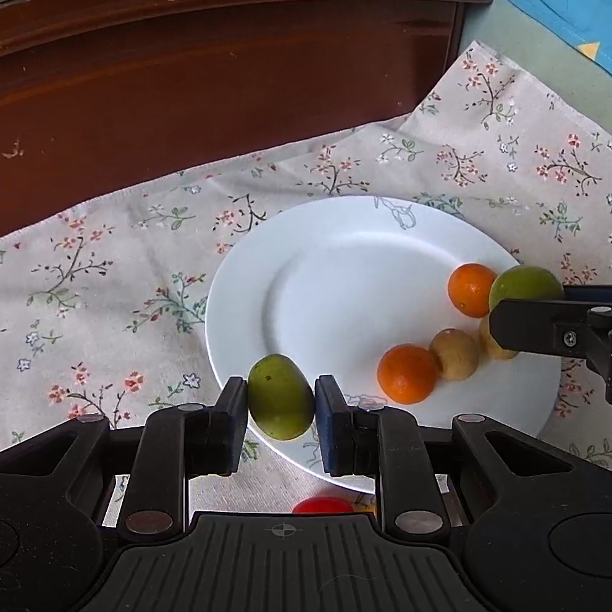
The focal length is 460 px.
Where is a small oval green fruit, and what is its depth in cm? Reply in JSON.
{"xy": [281, 397], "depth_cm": 14.0}
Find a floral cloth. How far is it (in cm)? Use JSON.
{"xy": [37, 295], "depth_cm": 26.1}
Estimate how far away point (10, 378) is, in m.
0.22
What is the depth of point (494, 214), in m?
0.33
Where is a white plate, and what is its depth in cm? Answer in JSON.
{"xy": [285, 283], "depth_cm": 27.2}
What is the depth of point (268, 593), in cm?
4.7
